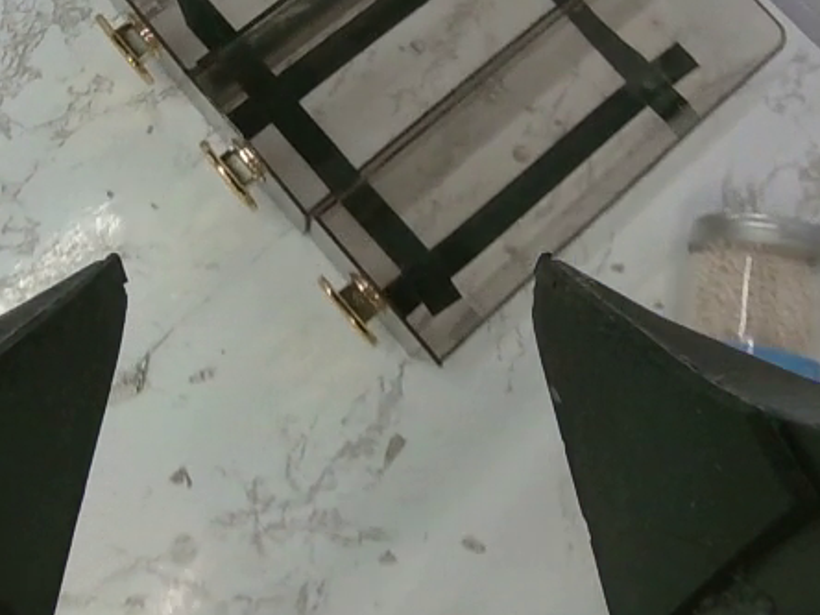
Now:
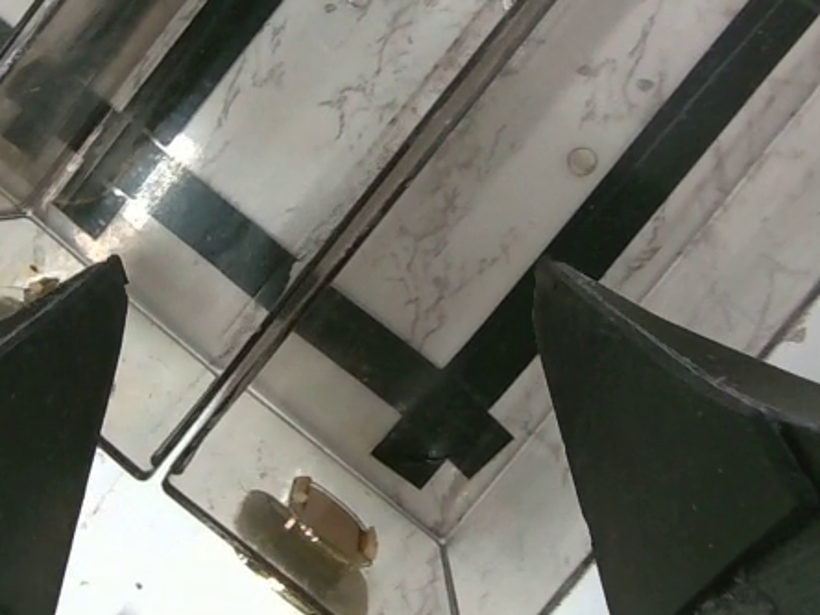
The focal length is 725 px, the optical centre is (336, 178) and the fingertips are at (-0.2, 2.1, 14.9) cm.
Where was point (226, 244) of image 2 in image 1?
[322, 159]
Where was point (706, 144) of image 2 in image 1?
[584, 158]
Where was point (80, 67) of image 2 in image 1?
[261, 49]
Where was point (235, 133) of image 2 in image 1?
[338, 101]
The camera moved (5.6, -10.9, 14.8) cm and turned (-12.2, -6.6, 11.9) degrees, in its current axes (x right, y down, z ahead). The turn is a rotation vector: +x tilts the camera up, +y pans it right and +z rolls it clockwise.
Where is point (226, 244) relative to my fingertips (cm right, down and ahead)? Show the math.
Same point in image 1: (322, 159)
Lens distortion: small
With the camera's turn undone = (322, 159) rotated by (12.2, 6.6, -11.9) degrees = (386, -4)
Disparity in y = -4 - 244 = -248 px
Pixels from centre = -4 - 178 = -182 px
Depth = (focal length * move down - pixels from centre * move ahead) / disparity = (725 * (-10.9) - (-182) * 14.8) / (-248) = (-7902.5 - (-2693.6)) / (-248) = -5208.9 / (-248) = 21.0 cm
Right of the camera = (x - centre x) * depth / focal length = (226 - 336) * 21.0 / 725 = -3.2 cm
Down from the camera = (y - centre y) * depth / focal length = (244 - 178) * 21.0 / 725 = 1.9 cm
From the fingertips = (right, down, depth) - fingertips = (-3.2, 1.9, 21.0) - (-0.2, 2.1, 14.9) = (-3.0, -0.2, 6.1) cm
Between the fingers? no
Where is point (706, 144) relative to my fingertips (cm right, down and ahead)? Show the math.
Same point in image 1: (584, 158)
Lens distortion: small
With the camera's turn undone = (584, 158) rotated by (12.2, 6.6, -11.9) degrees = (666, -69)
Disparity in y = -69 - 144 = -213 px
Pixels from centre = -69 - 178 = -247 px
Depth = (focal length * move down - pixels from centre * move ahead) / disparity = (725 * (-10.9) - (-247) * 14.8) / (-213) = (-7902.5 - (-3655.6)) / (-213) = -4246.9 / (-213) = 19.9 cm
Right of the camera = (x - centre x) * depth / focal length = (706 - 336) * 19.9 / 725 = 10.2 cm
Down from the camera = (y - centre y) * depth / focal length = (144 - 178) * 19.9 / 725 = -0.9 cm
From the fingertips = (right, down, depth) - fingertips = (10.2, -0.9, 19.9) - (-0.2, 2.1, 14.9) = (10.4, -3.0, 5.0) cm
Between the fingers? no
